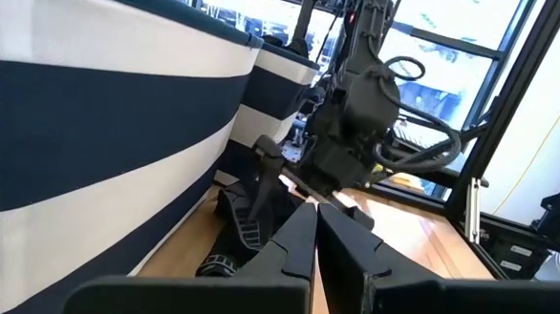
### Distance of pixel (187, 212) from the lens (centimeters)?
43.8 centimetres

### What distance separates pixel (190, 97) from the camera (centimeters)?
22.8 centimetres

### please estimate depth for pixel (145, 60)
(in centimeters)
16.1 centimetres

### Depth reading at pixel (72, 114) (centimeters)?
13.8 centimetres

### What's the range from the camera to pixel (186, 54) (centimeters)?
19.2 centimetres

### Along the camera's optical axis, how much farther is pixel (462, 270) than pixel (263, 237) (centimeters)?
15.9 centimetres

